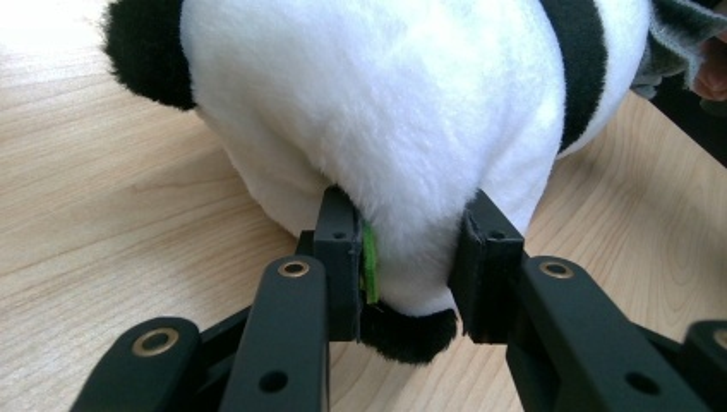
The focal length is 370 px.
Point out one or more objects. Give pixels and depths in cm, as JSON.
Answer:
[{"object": "thin green strip", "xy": [369, 266], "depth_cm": 8.9}]

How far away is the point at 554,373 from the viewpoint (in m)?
0.066

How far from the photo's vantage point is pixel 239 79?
0.088 meters

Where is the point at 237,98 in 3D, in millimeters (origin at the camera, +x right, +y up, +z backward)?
(-30, 26, -89)

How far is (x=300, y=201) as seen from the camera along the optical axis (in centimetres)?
11.4

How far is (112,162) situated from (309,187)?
0.093 m

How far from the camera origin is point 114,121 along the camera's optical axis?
0.154 metres

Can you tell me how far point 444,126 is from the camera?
0.083 meters

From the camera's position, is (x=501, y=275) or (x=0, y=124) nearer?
(x=501, y=275)

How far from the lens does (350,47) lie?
0.090 m

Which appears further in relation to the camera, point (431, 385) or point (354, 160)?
point (431, 385)

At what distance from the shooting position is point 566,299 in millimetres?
63

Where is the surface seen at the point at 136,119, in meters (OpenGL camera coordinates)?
(-0.098, 0.037, -0.159)

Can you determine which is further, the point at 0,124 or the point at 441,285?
the point at 0,124

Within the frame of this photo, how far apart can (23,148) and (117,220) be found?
0.043 metres

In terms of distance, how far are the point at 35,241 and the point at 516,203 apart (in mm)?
154

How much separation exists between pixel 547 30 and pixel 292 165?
0.286 ft

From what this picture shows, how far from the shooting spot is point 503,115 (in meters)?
0.092
